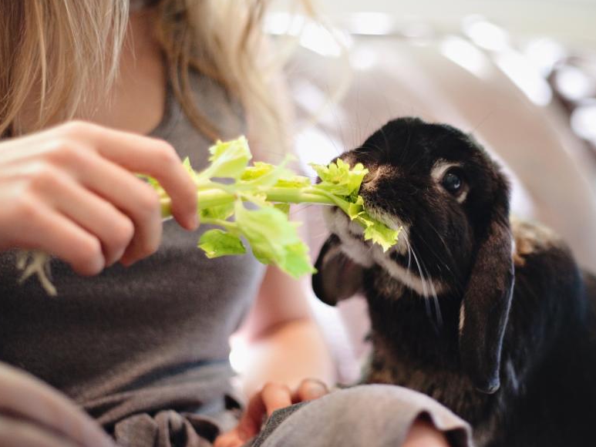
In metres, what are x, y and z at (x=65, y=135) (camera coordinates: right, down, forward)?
(-0.15, -0.06, 0.52)

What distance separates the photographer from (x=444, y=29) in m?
2.12

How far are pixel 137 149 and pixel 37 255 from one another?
10 centimetres

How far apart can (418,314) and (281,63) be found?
1.76 ft

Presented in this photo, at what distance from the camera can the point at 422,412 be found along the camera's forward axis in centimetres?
57

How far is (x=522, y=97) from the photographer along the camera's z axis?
188cm

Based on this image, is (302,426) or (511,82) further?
(511,82)

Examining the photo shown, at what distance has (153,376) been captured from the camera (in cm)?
95

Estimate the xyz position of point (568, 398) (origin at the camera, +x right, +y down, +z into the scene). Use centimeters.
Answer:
(32, 21, 90)

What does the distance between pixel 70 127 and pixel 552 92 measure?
1.84 m

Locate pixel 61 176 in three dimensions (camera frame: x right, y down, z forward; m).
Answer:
(-0.15, -0.03, 0.50)

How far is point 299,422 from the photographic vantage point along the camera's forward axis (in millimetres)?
611

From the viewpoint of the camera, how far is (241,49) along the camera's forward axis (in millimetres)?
1133

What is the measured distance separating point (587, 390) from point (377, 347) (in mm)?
254

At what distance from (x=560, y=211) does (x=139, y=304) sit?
41.4 inches

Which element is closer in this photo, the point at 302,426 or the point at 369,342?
the point at 302,426

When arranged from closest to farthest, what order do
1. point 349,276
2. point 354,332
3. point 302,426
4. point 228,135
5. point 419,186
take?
point 302,426 < point 419,186 < point 349,276 < point 228,135 < point 354,332

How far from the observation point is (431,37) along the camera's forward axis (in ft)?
6.55

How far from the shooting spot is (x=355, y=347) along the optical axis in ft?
4.46

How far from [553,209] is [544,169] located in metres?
0.11

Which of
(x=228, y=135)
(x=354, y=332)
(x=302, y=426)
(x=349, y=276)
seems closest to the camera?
(x=302, y=426)

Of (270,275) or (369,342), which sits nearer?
(369,342)

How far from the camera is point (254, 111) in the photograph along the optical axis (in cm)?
114
